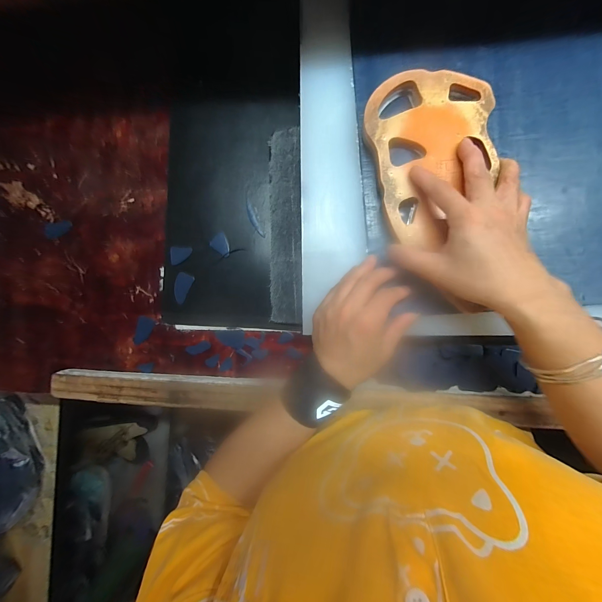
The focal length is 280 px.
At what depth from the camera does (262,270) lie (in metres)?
0.347

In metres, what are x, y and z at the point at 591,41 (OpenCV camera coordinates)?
(0.278, -0.248, 0.263)

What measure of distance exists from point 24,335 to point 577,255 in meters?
0.679

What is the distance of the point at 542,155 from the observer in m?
0.275

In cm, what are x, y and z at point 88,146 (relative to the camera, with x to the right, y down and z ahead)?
(-29.5, -21.5, 38.3)

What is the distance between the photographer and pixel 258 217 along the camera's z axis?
1.152ft

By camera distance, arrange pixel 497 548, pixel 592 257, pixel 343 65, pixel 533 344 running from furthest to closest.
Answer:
pixel 343 65 → pixel 592 257 → pixel 533 344 → pixel 497 548

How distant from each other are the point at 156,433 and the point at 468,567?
119.8 centimetres

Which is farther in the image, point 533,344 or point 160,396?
point 160,396

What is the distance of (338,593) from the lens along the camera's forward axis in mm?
151

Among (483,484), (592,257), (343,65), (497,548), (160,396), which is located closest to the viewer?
(497,548)

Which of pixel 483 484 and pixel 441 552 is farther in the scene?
pixel 483 484

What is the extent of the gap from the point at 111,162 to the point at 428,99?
0.405 meters

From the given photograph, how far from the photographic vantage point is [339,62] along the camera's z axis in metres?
0.300

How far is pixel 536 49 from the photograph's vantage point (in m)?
0.273

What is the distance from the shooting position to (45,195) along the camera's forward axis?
38.8 cm

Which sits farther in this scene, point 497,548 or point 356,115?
point 356,115

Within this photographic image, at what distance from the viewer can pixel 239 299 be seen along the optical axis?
35.8 centimetres

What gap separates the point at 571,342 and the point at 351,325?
0.157 meters

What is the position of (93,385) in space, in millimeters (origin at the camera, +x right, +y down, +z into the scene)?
(-271, 110, 359)

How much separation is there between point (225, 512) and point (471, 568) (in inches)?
7.94

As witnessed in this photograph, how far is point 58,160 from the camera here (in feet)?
1.272

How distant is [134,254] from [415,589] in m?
0.429
